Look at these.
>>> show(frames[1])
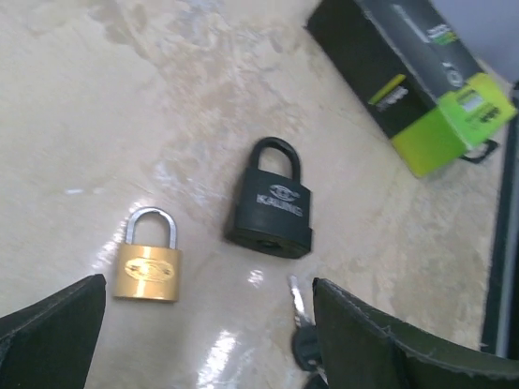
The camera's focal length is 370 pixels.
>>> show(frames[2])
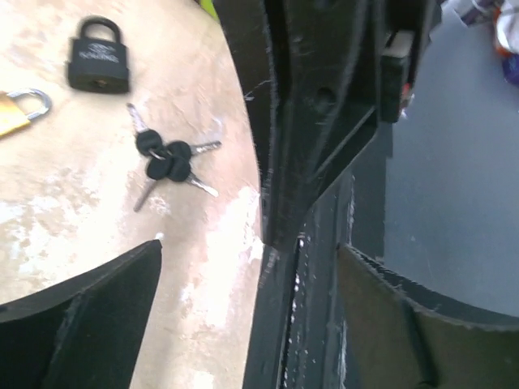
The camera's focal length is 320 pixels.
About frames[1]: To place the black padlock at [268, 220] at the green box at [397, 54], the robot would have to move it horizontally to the right in the image.
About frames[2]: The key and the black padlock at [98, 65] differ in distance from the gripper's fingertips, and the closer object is the key.
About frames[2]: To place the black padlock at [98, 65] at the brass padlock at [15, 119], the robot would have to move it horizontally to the left in the image.
